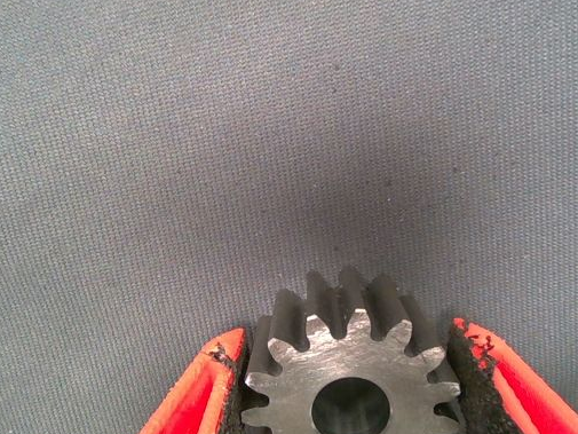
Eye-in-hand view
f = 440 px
Is the separation between the spot at (305, 64) and the camera under 8 in? True or false? true
Estimate the distance from the camera to the smaller gear at (349, 404). In inches, please. 3.4 in
how far is it the smaller gear at (349, 404) to the spot at (305, 64)
In inches, please. 2.8 in
How far is it from the spot at (23, 46) over to the spot at (468, 32)? In inches, please. 3.7 in
Camera distance of the spot at (23, 46)? In inches, please. 3.7 in
From this vantage point, how far off is the spot at (509, 381)? In inches, please. 2.9 in
i need the depth for the spot at (420, 49)
In inches, please. 3.7 in
